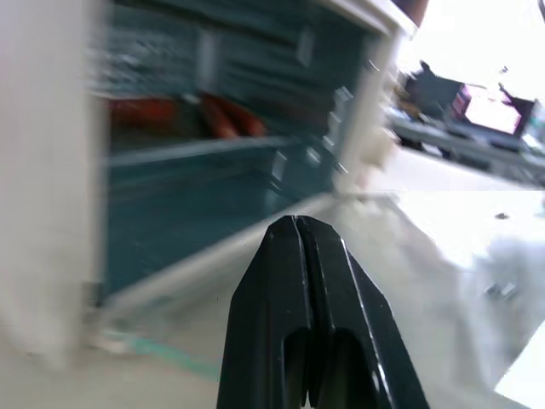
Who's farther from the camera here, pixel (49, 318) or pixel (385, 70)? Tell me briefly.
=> Pixel (385, 70) is more distant.
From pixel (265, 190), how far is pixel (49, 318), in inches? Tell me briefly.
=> Roughly 10.1 inches.
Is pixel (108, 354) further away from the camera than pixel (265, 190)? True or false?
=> false
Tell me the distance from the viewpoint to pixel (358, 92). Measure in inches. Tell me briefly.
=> Roughly 13.3 inches from the viewpoint.
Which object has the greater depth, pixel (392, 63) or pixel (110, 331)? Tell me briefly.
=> Pixel (392, 63) is further.
